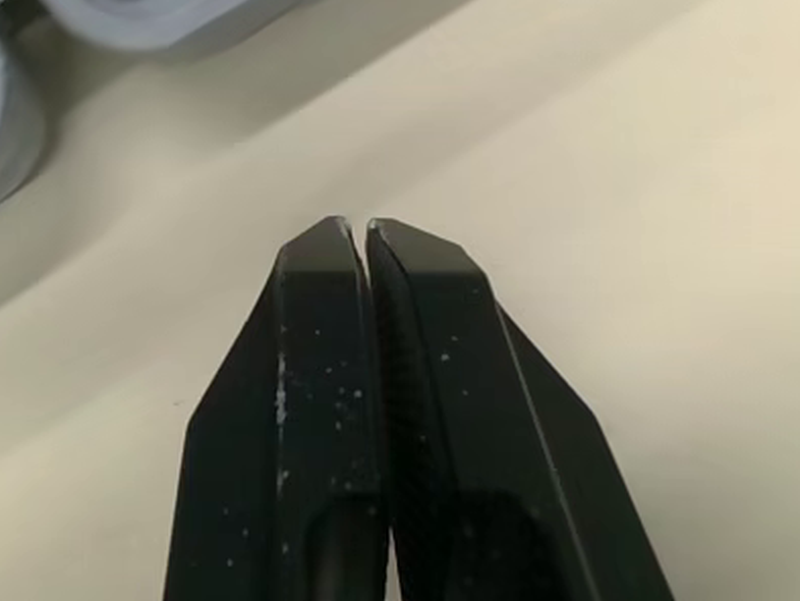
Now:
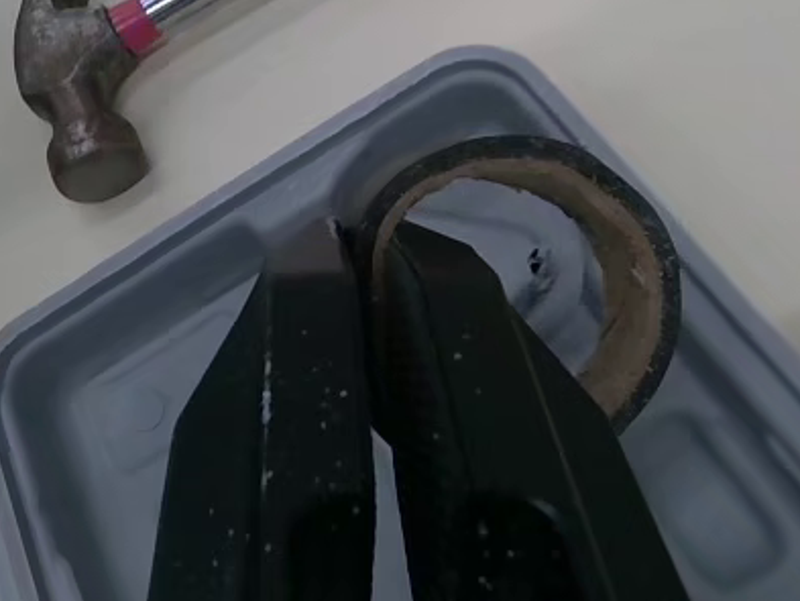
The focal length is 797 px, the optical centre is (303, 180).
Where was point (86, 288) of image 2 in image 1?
out of view
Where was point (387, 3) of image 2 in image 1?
out of view
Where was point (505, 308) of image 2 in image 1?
on the gripper
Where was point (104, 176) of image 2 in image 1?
out of view
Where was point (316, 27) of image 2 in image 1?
out of view
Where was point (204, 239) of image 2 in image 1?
out of view
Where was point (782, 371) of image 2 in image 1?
out of view
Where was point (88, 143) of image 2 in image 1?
out of view
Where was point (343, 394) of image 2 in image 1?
on the gripper
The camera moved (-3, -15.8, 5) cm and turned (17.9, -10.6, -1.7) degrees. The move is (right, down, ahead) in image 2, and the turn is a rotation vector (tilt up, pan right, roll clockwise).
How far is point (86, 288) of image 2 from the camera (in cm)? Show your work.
Match in image 1: out of view, so can't triangulate
Depth by eye ~ 14.5 cm
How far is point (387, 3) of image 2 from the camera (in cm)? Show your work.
Match in image 1: out of view, so can't triangulate
Depth by eye ~ 17.7 cm
